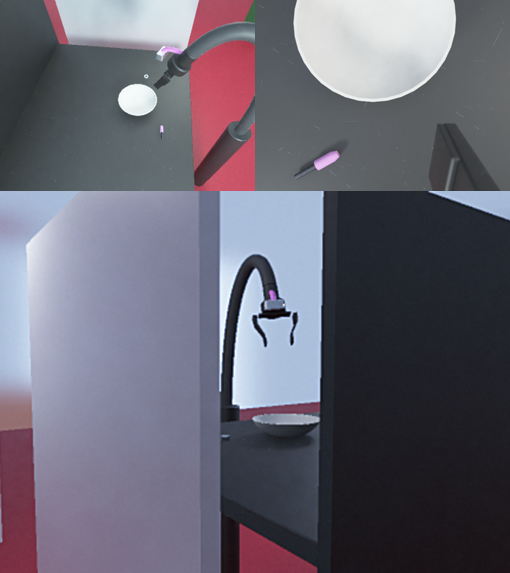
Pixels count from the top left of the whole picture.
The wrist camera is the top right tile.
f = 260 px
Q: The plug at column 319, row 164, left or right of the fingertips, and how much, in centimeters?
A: It comes to 4.6 centimeters to the left.
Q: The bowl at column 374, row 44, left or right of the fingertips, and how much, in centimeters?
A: It comes to 1.6 centimeters to the right.
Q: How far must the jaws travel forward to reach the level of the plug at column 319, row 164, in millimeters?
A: Roughly 167 millimeters.
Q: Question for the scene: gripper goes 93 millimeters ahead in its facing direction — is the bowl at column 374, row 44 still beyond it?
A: yes
